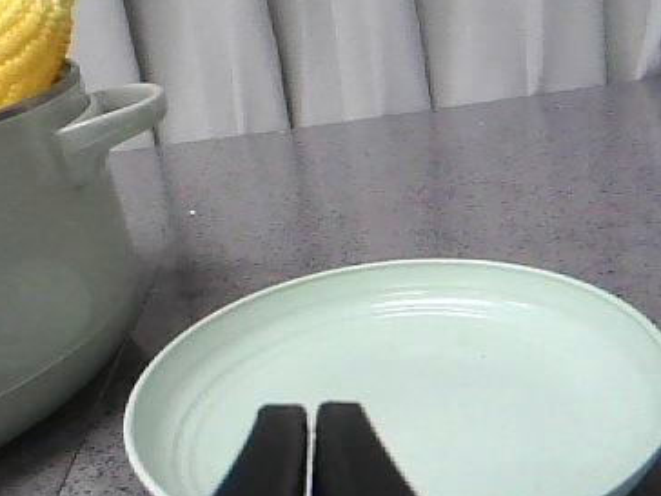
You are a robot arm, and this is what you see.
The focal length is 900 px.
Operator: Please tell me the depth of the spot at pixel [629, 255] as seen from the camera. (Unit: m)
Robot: 0.470
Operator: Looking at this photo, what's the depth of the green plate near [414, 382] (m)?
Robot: 0.366
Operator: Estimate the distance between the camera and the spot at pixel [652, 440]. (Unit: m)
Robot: 0.276
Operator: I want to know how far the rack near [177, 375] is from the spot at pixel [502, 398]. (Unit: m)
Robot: not in the image
